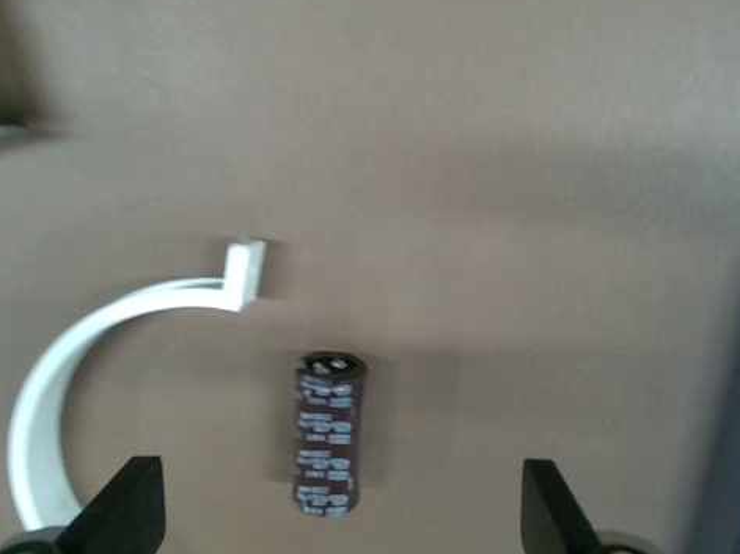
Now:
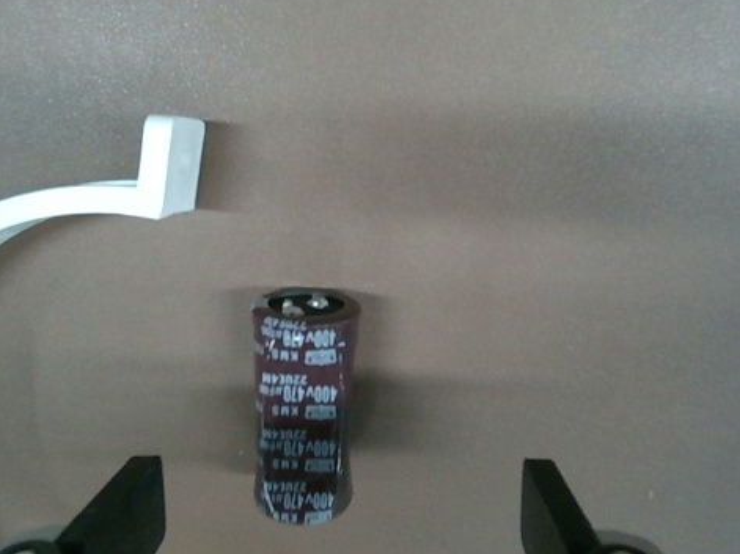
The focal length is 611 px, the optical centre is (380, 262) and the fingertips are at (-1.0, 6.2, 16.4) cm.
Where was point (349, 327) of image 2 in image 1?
[360, 382]
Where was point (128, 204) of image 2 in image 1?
[217, 302]
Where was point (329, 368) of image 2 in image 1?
[346, 409]
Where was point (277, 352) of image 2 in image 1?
[311, 398]
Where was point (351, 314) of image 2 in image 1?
[361, 373]
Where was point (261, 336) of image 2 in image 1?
[300, 387]
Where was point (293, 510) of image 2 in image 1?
[319, 506]
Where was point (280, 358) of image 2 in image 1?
[313, 402]
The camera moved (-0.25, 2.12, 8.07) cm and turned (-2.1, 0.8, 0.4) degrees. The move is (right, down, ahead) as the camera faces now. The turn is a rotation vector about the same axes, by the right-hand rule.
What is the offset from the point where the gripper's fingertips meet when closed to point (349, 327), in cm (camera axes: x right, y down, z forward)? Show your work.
Same point in image 1: (360, 382)
Lens distortion: small
Corrected for the turn = (360, 382) rotated by (2.1, -0.8, -0.4) degrees = (352, 359)
Shift in y = 359 - 327 = 32 px
Pixels from centre = 359 - 262 = 97 px
Depth = (focal length * move down - pixels from centre * move ahead) / shift = (611 * 2.12 - 97 * 8.07) / 32 = (1295.32 - 782.79) / 32 = 512.53 / 32 = 16.0 cm
Right of the camera = (x - centre x) * depth / focal length = (349 - 380) * 16.0 / 611 = -0.8 cm
Down from the camera = (y - centre y) * depth / focal length = (327 - 262) * 16.0 / 611 = 1.7 cm
Offset = (right, down, depth) - fingertips = (-0.8, 1.7, 16.0) - (-1.0, 6.2, 16.4) = (0.2, -4.5, -0.4) cm
Would closing now pinch that exact spot? no
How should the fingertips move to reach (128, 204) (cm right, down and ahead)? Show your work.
Same point in image 1: (217, 302)
Lens distortion: small
Corrected for the turn = (217, 302) rotated by (2.1, -0.8, -0.4) degrees = (208, 281)
Shift in x = 208 - 128 = 80 px
Pixels from centre = 208 - 380 = -172 px
Depth = (focal length * move right - pixels from centre * move ahead) / shift = (611 * (-0.25) - (-172) * 8.07) / 80 = (-152.75 - (-1388.04)) / 80 = 1235.29 / 80 = 15.4 cm
Right of the camera = (x - centre x) * depth / focal length = (128 - 380) * 15.4 / 611 = -6.4 cm
Down from the camera = (y - centre y) * depth / focal length = (204 - 262) * 15.4 / 611 = -1.5 cm
Offset = (right, down, depth) - fingertips = (-6.4, -1.5, 15.4) - (-1.0, 6.2, 16.4) = (-5.4, -7.7, -1.0) cm
Would closing now pinch that exact spot? no
